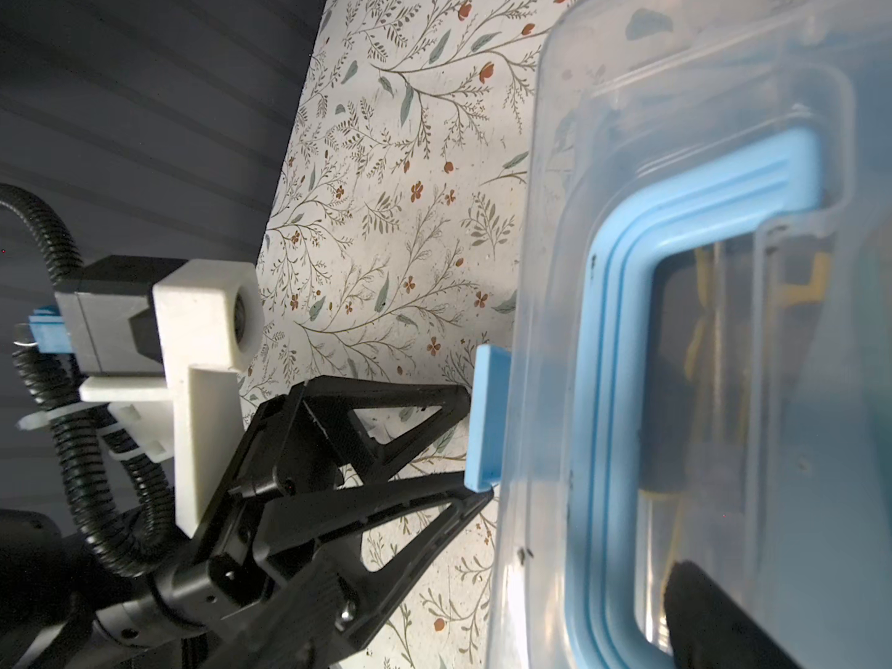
From the end effector fingertips to the blue handle at pixel (x=611, y=373) it is 5.5 cm.
